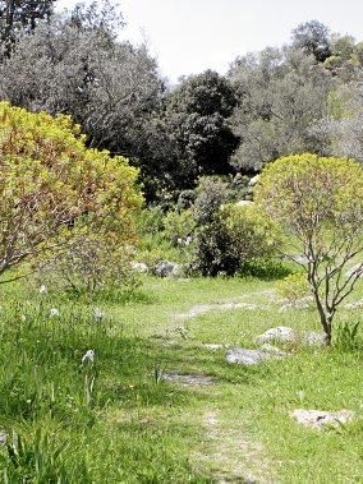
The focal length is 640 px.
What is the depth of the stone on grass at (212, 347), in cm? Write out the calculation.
Opposite edges: (202, 346), (226, 346)
Physical size ≈ 35.7 cm
Apparent size = 226 − 202 = 24 px
Depth = focal length × physical size ÷ apparent size = 640 × 35.7 ÷ 24 = 952.0 cm
